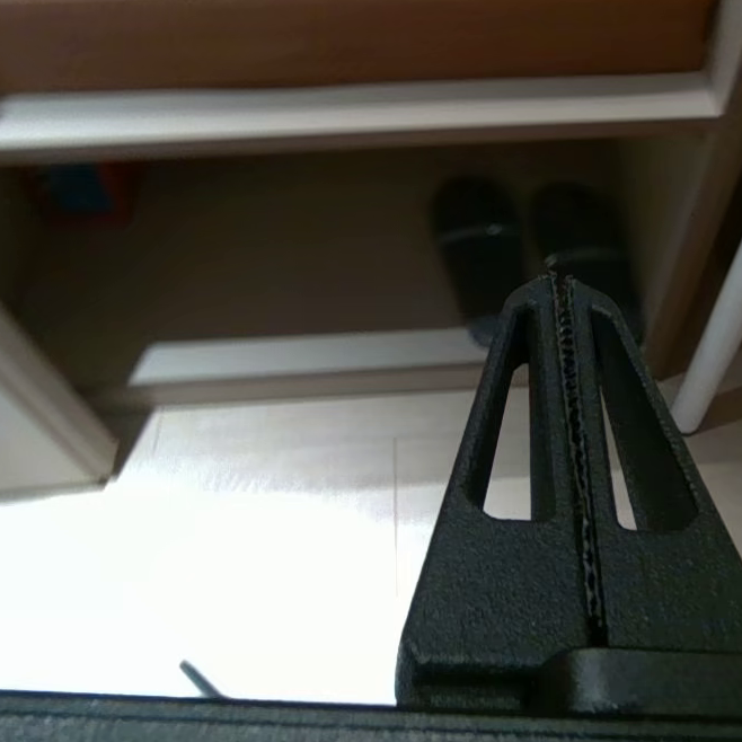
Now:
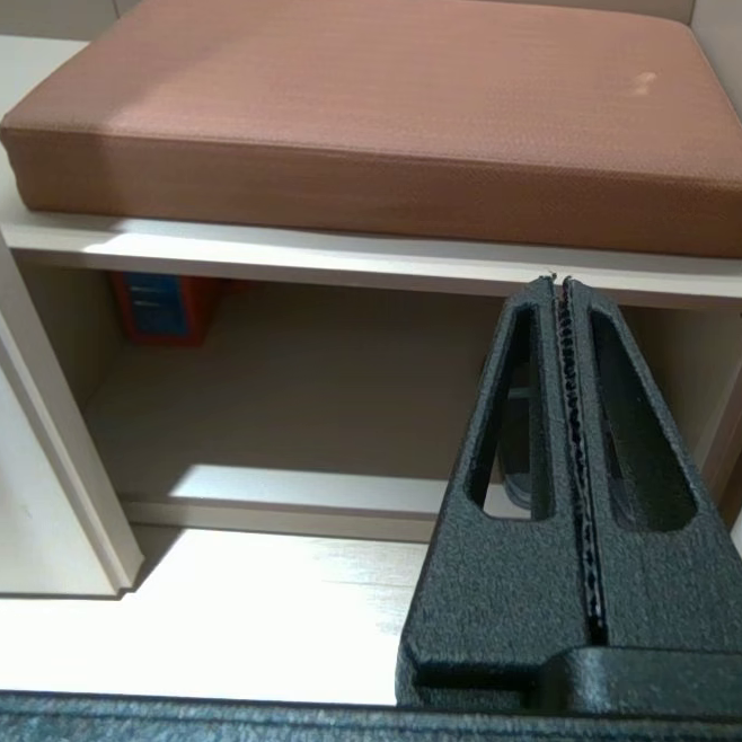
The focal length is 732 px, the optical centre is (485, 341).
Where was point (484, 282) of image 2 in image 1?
[417, 130]
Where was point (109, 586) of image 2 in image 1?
[88, 477]
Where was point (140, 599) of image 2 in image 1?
[121, 486]
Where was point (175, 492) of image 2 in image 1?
[135, 376]
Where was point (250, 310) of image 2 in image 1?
[177, 175]
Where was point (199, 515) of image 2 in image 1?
[165, 398]
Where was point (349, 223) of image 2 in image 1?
[257, 78]
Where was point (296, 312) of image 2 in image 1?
[226, 172]
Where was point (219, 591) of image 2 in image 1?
[200, 468]
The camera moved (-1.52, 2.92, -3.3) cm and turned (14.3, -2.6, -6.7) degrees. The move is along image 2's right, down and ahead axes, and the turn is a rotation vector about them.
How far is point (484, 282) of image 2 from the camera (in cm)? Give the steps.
In image 1: (417, 130)
Lens distortion: small
Without the rotation = (417, 130) rotated by (-14.3, 2.6, 6.7) degrees = (466, 314)
Shift in y = 314 - 282 = 32 px
Pixels from centre = 314 - 341 = -27 px
Depth = (focal length * move down - pixels from centre * move ahead) / shift = (732 * 2.92 - (-27) * (-3.3)) / 32 = (2137.44 - 89.1) / 32 = 2048.34 / 32 = 64.0 cm
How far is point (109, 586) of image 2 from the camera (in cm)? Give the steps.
In image 1: (88, 477)
Lens distortion: small
Without the rotation = (88, 477) rotated by (-14.3, 2.6, 6.7) degrees = (78, 623)
Shift in y = 623 - 586 = 37 px
Pixels from centre = 623 - 341 = 282 px
Depth = (focal length * move down - pixels from centre * move ahead) / shift = (732 * 2.92 - 282 * (-3.3)) / 37 = (2137.44 - (-930.6)) / 37 = 3068.04 / 37 = 82.9 cm
